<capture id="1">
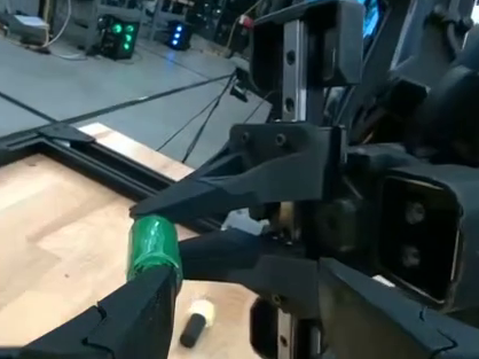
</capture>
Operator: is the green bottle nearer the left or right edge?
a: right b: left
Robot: b
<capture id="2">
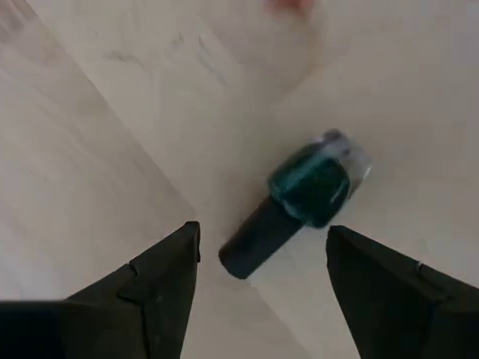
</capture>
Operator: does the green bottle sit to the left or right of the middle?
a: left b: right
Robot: b
